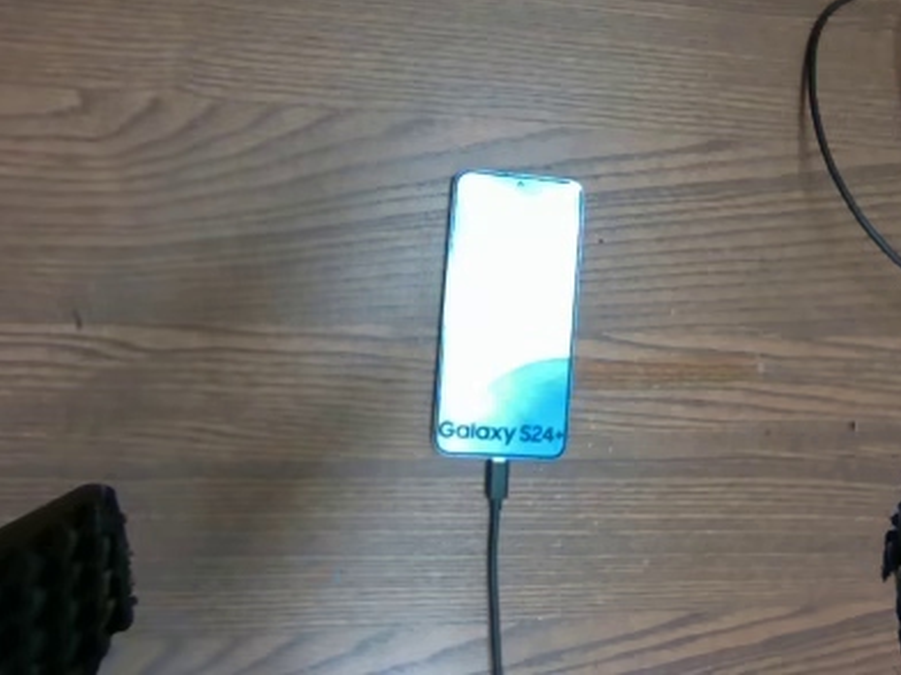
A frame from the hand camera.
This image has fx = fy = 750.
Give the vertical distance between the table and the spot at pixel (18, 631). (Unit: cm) 33.0 cm
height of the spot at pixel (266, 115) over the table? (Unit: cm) 0.0 cm
